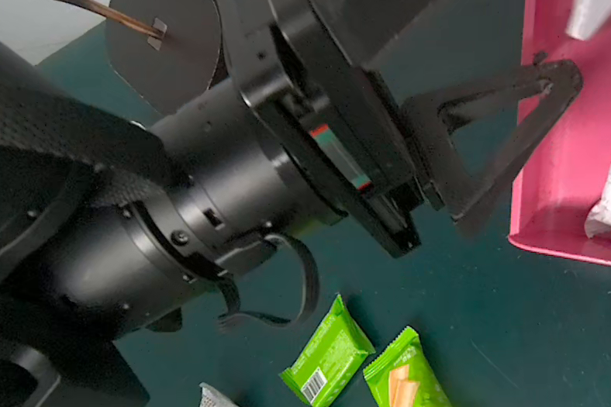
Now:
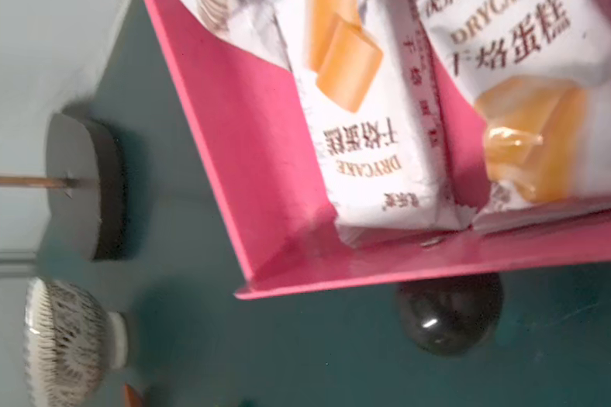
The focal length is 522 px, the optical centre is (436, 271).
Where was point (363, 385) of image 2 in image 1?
[509, 314]
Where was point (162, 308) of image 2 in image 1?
hidden
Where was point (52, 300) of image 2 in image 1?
hidden
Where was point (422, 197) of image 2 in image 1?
out of view
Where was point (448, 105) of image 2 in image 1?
out of view
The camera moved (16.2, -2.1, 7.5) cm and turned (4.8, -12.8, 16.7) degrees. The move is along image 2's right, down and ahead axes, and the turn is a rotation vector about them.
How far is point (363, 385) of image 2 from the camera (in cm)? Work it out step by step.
Match in image 1: (509, 314)
Lens distortion: small, but non-square pixels can throw off triangulation
Depth by eye ≈ 23.8 cm
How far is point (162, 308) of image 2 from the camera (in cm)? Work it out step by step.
Match in image 1: hidden, so can't triangulate
Depth by eye ≈ 40.6 cm
